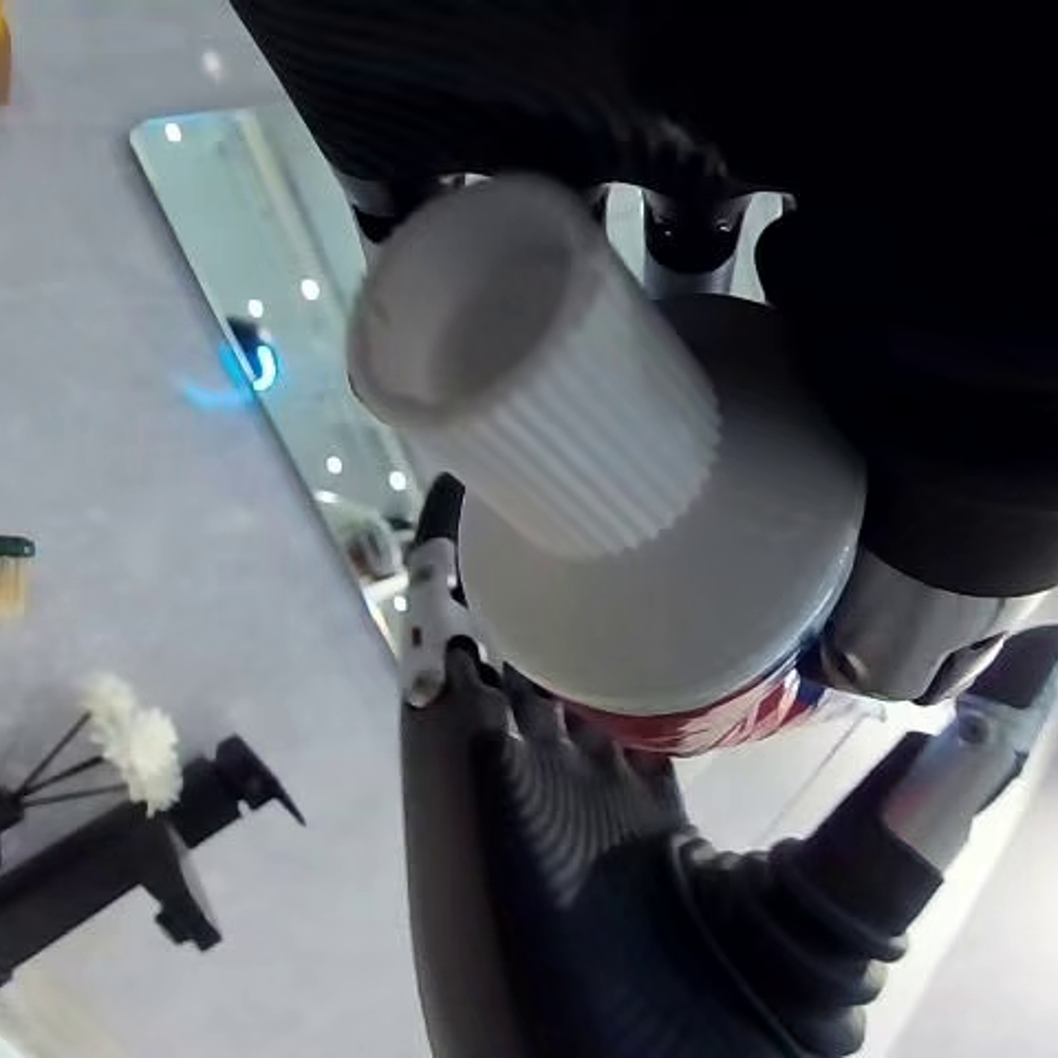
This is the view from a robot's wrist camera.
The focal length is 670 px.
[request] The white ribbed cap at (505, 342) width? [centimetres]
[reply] 2.7cm.
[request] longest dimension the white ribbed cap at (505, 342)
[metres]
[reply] 0.043m.
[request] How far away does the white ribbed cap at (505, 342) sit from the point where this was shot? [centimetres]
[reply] 6.4cm.
